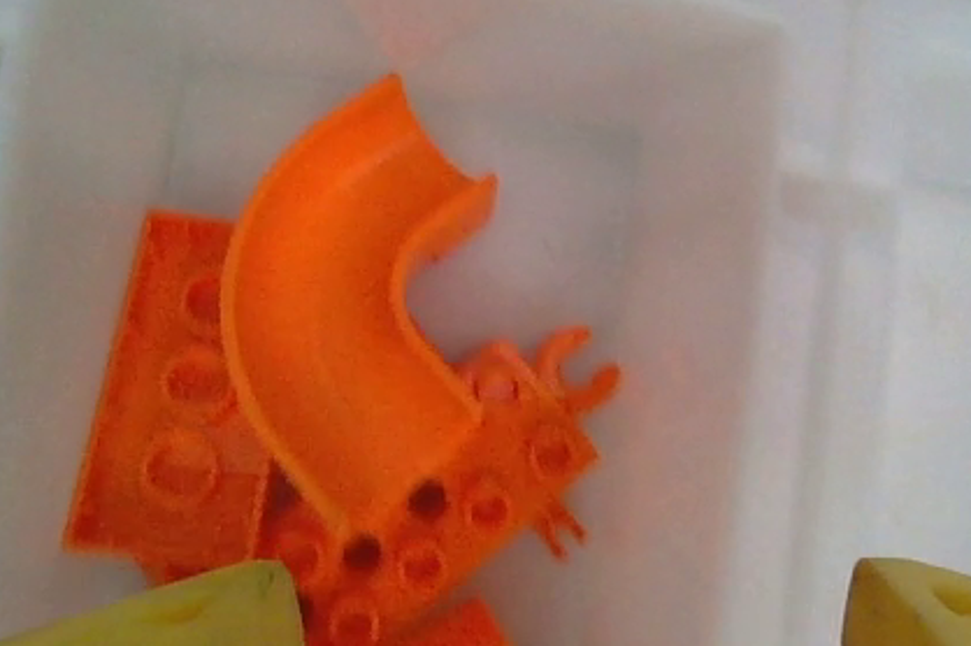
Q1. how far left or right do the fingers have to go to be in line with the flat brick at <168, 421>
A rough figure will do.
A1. left by 7 cm

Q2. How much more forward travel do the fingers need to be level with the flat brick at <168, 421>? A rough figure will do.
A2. 7 cm

